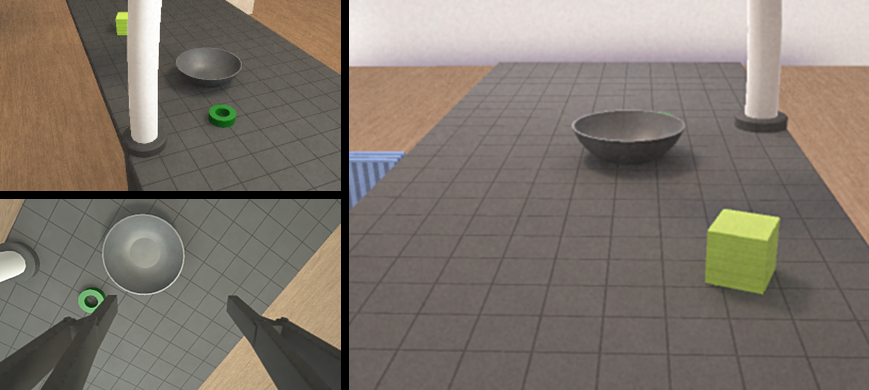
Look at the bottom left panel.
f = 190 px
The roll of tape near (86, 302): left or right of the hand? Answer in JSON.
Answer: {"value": "left"}
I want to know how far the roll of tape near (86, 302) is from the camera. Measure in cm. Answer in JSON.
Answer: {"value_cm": 44.0}
